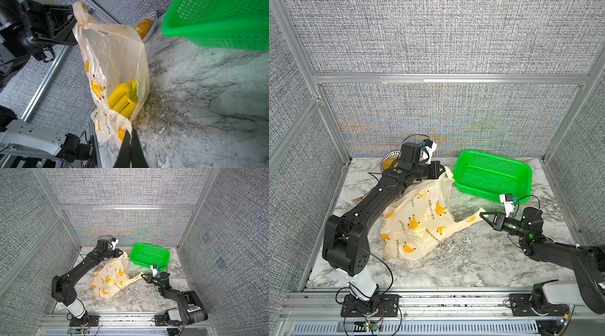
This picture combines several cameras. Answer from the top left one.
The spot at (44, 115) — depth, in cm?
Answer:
65.3 cm
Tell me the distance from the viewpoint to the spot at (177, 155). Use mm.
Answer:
171 mm
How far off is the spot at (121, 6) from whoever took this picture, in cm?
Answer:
63.2 cm
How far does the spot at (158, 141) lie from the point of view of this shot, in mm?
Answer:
214 mm
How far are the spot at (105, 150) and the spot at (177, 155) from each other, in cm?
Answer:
31.9 cm
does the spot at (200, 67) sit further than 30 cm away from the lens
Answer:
no
